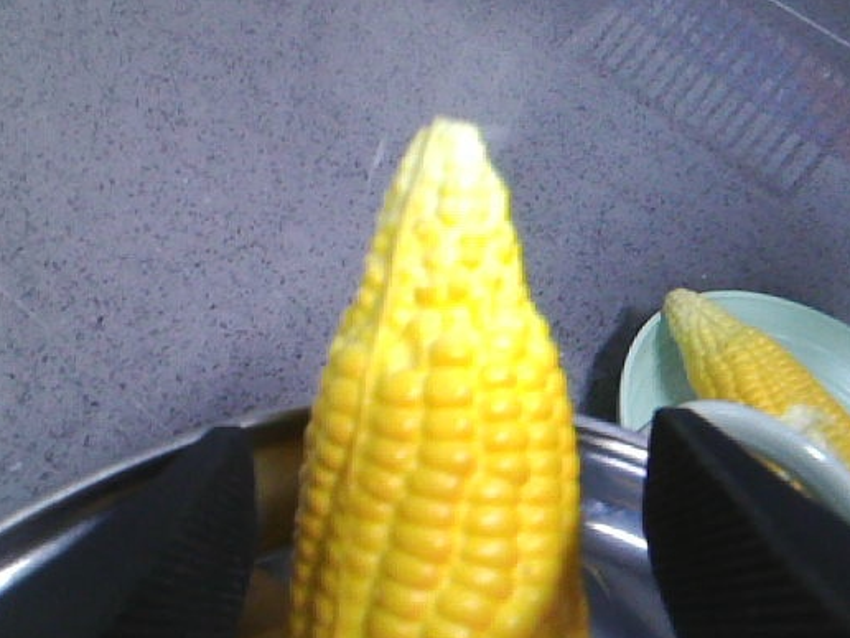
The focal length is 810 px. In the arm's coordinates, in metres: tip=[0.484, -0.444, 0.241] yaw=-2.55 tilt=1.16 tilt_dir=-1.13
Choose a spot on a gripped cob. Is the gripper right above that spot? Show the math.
Gripped cob: pixel (437, 564)
Spot straight below the gripper: (446, 468)
Offset right in the picture ≈ -0.006 m
Offset up in the picture ≈ -0.020 m
Picture right, in the arm's axes = (cos(yaw), sin(yaw)) = (cos(-2.55), sin(-2.55)) = (-0.830, -0.558)
Picture up, in the arm's axes = (-sin(yaw), cos(yaw)) = (0.558, -0.830)
Move = offset right × picture right + offset up × picture up = -0.006 × (-0.830, -0.558) + (-0.020) × (0.558, -0.830) = (-0.006, 0.020) m
Goal = tip + move = (0.484, -0.444) + (-0.006, 0.020) = (0.478, -0.424) m
Length of the move = √((-0.006)² + 0.020²) = 0.021 m
Lined up (within 0.02 m)? 0.021 ≥ 0.02, so no
